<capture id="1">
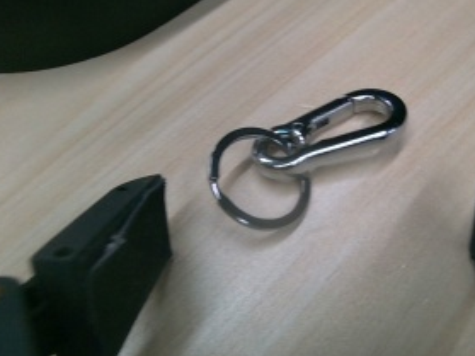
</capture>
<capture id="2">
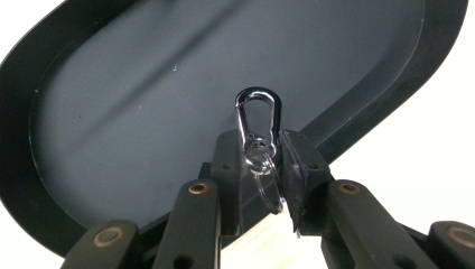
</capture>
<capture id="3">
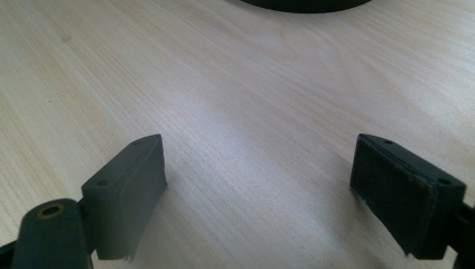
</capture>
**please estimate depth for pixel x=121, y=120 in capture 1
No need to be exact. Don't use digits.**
thirteen centimetres

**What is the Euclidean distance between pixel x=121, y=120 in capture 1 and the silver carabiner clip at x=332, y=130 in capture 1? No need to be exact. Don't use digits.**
seven centimetres

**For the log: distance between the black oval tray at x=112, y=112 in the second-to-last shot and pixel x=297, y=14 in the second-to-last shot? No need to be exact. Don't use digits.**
fourteen centimetres

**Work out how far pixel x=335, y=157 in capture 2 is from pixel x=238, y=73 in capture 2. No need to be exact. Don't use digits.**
eight centimetres

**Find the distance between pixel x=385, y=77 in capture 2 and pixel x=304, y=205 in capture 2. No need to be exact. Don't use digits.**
fourteen centimetres

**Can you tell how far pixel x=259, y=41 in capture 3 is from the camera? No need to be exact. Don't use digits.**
fourteen centimetres

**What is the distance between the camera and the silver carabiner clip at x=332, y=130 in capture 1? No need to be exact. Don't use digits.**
twelve centimetres

